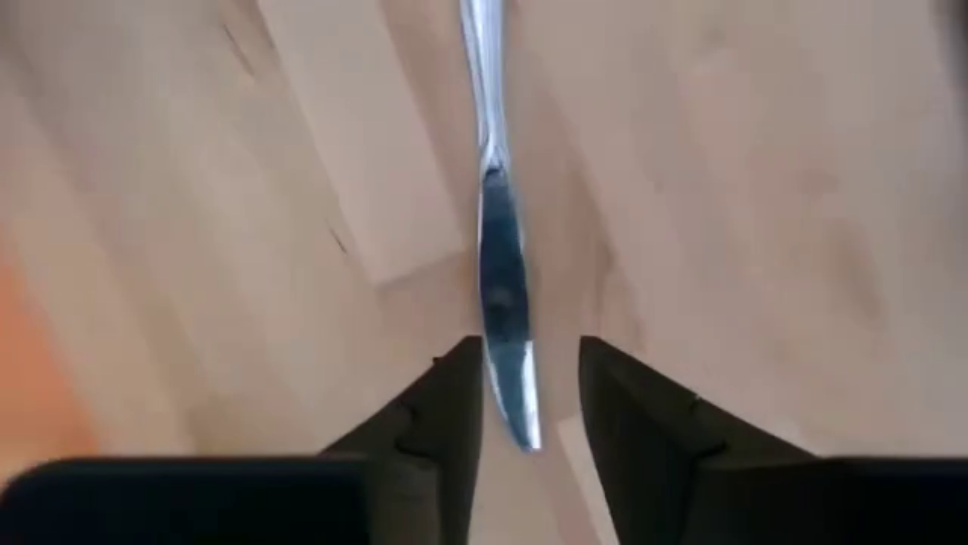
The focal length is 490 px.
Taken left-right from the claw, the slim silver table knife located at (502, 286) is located 0.5cm to the left.
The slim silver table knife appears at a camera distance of 16.7cm.
